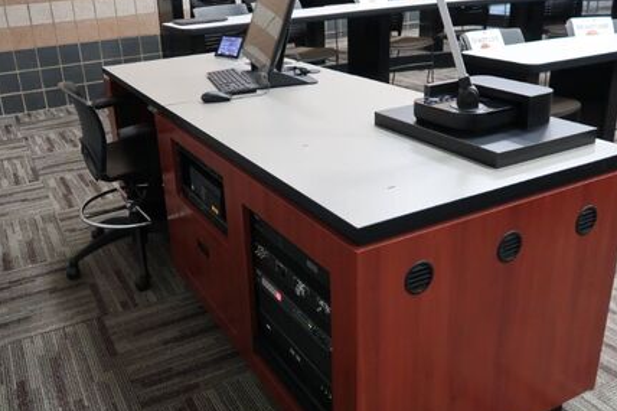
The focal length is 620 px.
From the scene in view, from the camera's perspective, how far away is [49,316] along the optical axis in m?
2.25

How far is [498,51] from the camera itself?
118 inches

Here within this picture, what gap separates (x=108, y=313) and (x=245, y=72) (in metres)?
1.05

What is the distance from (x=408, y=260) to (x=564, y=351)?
613 mm

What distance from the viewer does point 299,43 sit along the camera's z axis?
17.2 ft

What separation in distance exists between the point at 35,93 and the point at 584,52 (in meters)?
4.29

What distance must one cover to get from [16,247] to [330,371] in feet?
6.45

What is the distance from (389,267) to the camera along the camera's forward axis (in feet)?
3.72

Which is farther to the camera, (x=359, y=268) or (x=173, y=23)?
(x=173, y=23)

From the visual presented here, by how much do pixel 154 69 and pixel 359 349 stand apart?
1865 millimetres

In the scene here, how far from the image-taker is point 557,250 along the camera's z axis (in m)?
1.38

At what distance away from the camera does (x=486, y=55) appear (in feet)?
9.45

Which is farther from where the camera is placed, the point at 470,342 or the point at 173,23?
the point at 173,23

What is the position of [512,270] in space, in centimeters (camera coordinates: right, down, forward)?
(42, 13, 133)

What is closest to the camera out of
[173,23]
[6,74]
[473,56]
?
[473,56]

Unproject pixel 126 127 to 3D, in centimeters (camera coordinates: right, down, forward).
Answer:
(-85, -36, 281)

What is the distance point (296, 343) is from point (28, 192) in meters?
2.46

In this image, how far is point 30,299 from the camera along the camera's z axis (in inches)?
93.1

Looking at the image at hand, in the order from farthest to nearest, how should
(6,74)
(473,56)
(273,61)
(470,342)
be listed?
(6,74) > (473,56) > (273,61) > (470,342)

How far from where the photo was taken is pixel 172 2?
469 cm

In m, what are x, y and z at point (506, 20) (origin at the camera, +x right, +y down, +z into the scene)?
(1.88, -1.76, 5.96)

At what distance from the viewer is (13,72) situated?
5.05 meters

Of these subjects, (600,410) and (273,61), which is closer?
(600,410)
